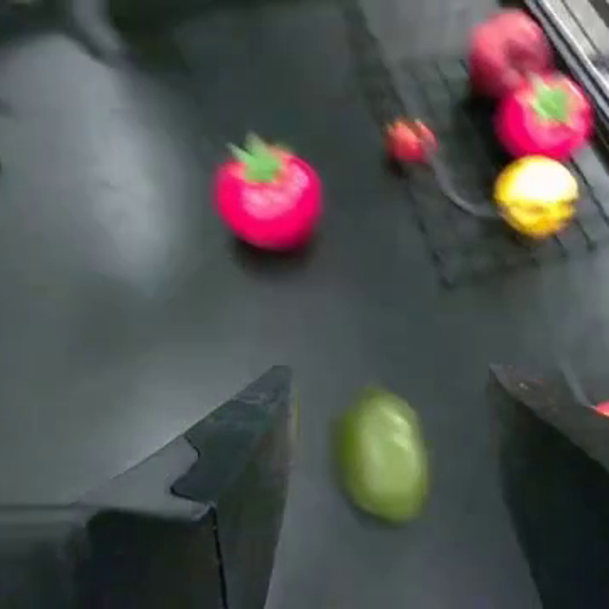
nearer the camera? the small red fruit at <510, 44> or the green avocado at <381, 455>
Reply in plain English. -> Of the small red fruit at <510, 44> and the green avocado at <381, 455>, nearest the camera position is the green avocado.
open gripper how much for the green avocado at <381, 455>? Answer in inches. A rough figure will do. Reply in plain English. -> Edge to edge, the green avocado at <381, 455> spans 2 inches.
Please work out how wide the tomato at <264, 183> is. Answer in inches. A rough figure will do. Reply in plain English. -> For the tomato at <264, 183>, the width is 3 inches.
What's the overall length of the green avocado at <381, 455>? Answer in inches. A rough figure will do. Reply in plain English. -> End to end, the green avocado at <381, 455> spans about 3 inches.
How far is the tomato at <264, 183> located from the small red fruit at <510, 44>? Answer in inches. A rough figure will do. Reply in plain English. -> The real-world distance between the tomato at <264, 183> and the small red fruit at <510, 44> is approximately 9 inches.
